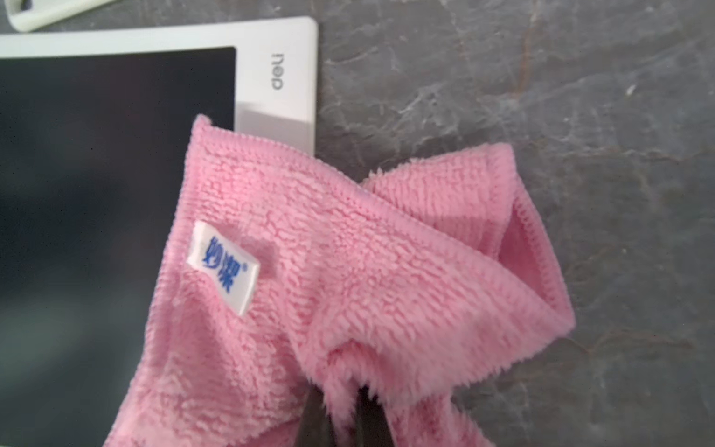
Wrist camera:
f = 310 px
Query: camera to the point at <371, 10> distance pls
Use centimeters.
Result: Approximately 11 cm
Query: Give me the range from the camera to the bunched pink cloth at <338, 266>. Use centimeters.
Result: Approximately 9 cm
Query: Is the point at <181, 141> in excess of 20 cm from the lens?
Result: No
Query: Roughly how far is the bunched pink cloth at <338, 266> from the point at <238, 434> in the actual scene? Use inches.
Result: Approximately 2 in
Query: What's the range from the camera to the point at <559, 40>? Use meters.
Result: Approximately 0.11 m
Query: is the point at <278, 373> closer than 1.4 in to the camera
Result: No
